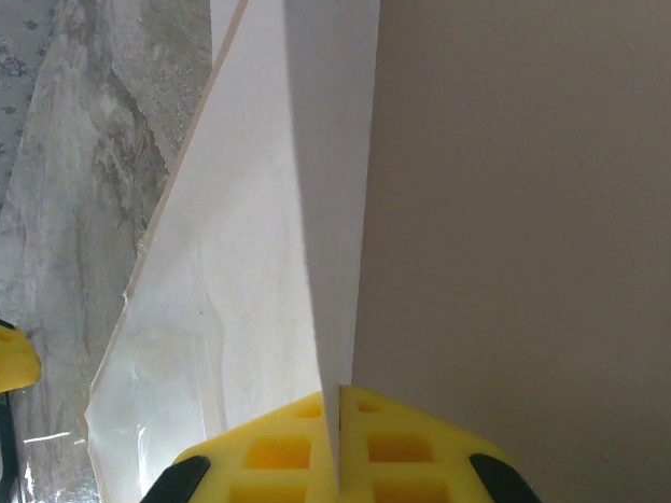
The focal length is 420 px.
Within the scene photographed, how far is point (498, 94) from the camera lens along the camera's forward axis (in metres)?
0.105

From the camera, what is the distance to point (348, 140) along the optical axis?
0.446 ft

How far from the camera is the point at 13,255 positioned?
0.485 meters

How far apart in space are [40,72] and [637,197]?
2.108 feet

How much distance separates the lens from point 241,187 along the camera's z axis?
180 millimetres

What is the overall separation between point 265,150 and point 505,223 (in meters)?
0.105

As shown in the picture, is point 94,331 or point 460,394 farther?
point 94,331

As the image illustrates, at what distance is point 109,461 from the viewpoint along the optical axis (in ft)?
0.779

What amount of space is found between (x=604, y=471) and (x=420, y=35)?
11.7 centimetres

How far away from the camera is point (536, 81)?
0.328 feet

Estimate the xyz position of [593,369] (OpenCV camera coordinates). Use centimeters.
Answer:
(5.2, 2.4, 8.5)

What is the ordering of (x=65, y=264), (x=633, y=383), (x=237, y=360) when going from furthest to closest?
1. (x=65, y=264)
2. (x=237, y=360)
3. (x=633, y=383)

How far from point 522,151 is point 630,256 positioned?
0.033m

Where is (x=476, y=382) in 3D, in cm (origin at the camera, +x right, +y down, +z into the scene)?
(3.3, 3.1, 10.0)

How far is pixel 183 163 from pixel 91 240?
5.45 inches

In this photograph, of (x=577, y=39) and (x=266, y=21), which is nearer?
(x=577, y=39)

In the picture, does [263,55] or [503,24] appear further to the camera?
[263,55]

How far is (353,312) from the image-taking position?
4.98 inches

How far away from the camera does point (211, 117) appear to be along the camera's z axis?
0.675 ft

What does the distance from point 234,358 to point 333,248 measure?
0.224 feet

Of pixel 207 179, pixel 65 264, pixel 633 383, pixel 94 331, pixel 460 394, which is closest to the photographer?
pixel 633 383

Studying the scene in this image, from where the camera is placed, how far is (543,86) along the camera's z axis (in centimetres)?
9.9

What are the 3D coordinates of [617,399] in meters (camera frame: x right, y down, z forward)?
(0.055, 0.029, 0.082)
